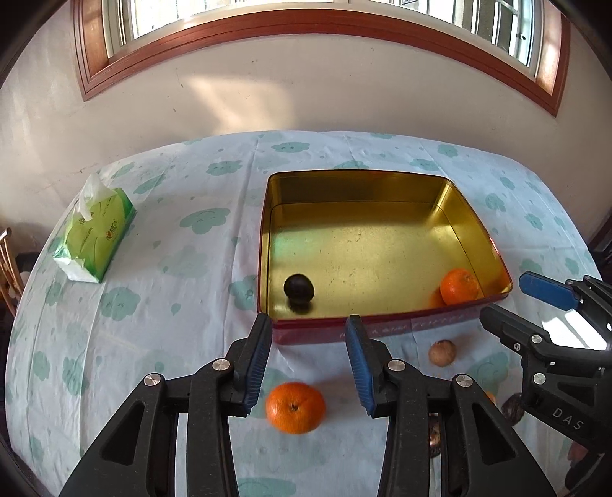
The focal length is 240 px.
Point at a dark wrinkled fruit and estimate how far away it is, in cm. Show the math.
Position in the image: (298, 289)
Edge pixels: (287, 296), (312, 283)
Size in the image = sqrt((312 - 287)^2 + (296 - 283)^2) = 28 px
Real size ≈ 2.3 cm
Distance = focal length * real size / size in the image = 240 * 2.3 / 28 = 19.7 cm
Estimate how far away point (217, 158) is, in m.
0.37
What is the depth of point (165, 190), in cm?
32.6
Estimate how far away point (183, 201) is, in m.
0.31
